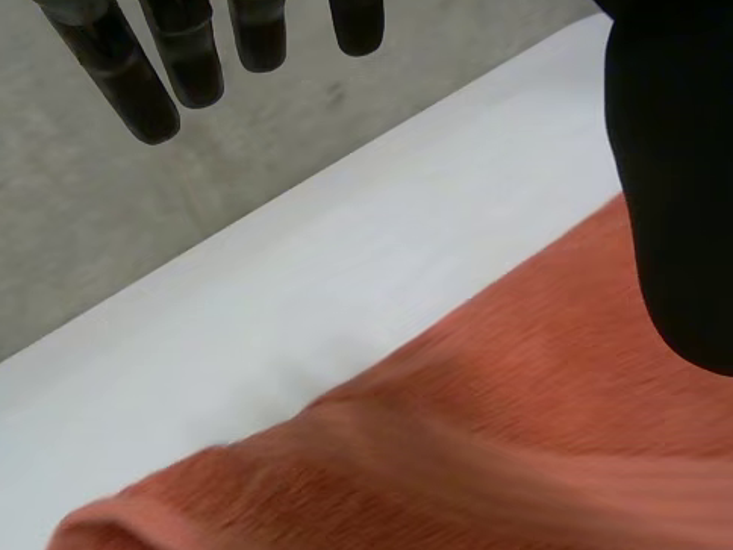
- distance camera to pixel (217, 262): 22.6 inches
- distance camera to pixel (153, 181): 24.7 inches
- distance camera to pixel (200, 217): 26.1 inches
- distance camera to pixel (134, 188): 24.4 inches
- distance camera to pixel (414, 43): 30.1 inches
